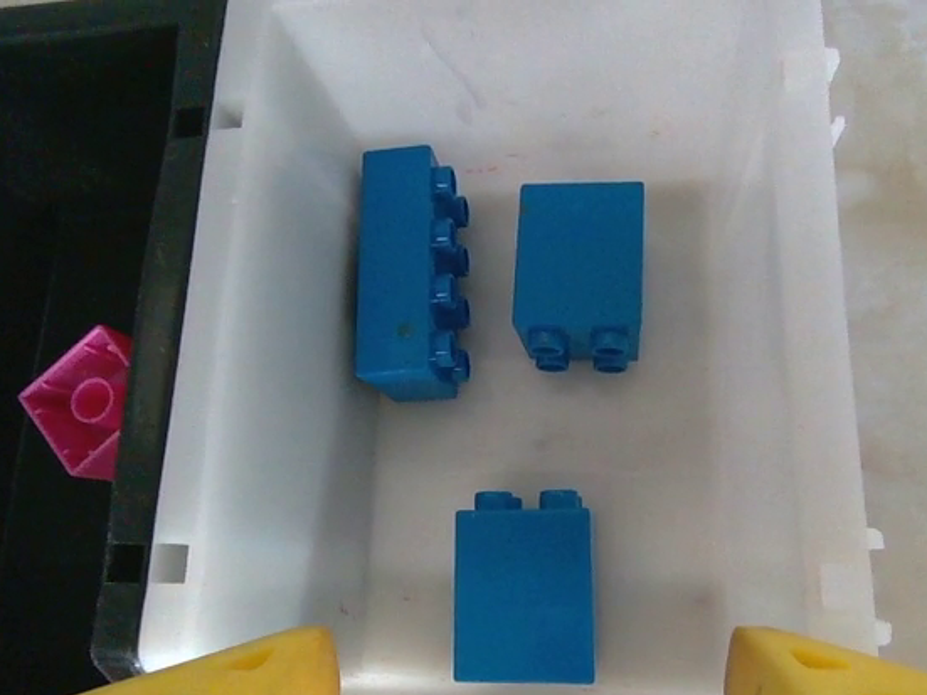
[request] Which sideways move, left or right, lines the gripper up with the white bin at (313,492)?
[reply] Left
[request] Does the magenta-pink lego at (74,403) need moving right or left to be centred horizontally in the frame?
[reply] Right
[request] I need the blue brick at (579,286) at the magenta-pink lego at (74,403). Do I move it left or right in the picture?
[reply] Left
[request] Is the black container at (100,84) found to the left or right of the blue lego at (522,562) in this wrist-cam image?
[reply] Left
